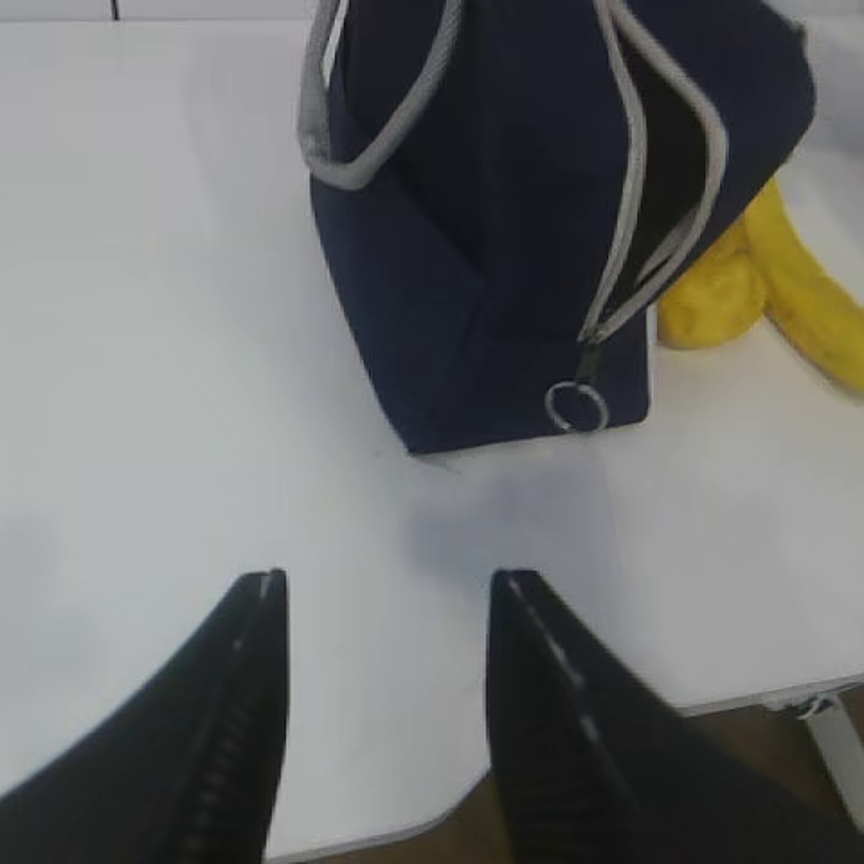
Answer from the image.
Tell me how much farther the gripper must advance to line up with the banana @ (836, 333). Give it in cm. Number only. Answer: 36.8
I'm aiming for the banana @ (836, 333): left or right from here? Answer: right
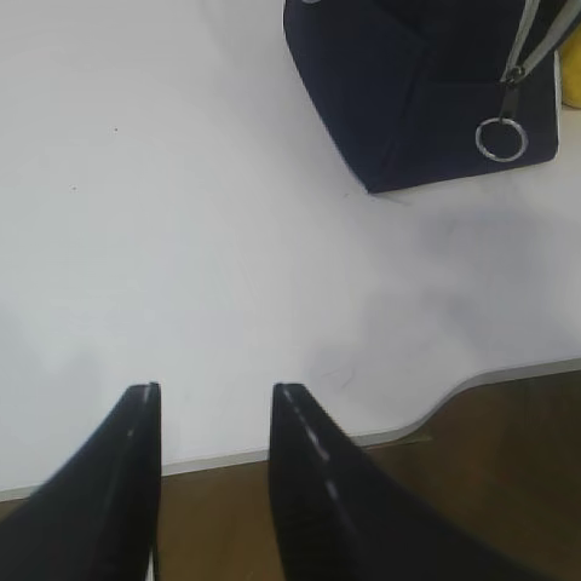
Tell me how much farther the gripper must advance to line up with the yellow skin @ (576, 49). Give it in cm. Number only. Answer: 32.4
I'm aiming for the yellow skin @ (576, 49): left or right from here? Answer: right
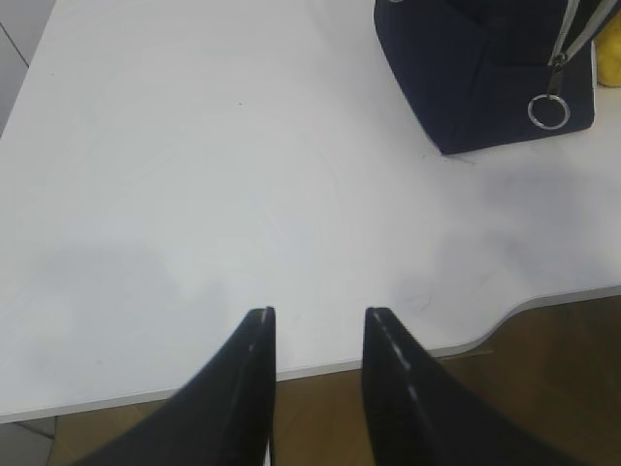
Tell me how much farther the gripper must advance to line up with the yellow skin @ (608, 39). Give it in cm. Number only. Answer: 32.4
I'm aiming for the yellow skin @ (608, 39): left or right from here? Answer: right
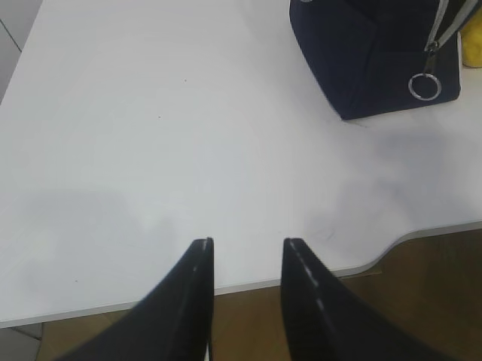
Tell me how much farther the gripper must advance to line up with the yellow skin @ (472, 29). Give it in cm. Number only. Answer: 32.5
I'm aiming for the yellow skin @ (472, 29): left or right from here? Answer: right
